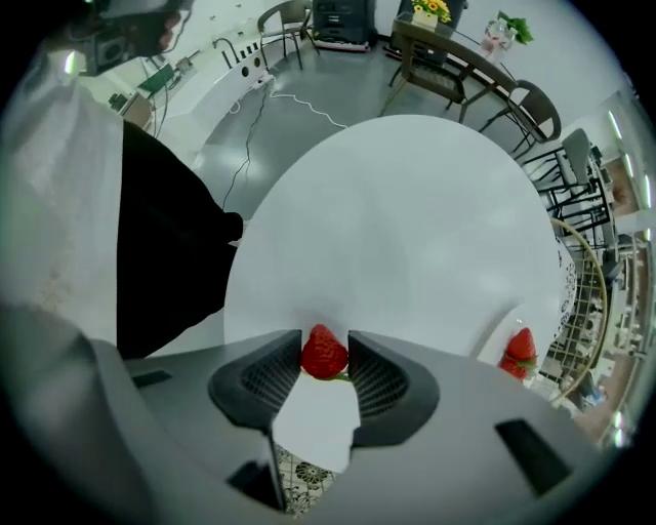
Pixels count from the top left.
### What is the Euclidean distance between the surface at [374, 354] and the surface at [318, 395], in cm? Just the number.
8.6

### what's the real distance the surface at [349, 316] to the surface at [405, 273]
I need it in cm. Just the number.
5.6

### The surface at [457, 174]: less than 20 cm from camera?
Yes.

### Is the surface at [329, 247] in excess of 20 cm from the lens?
No.

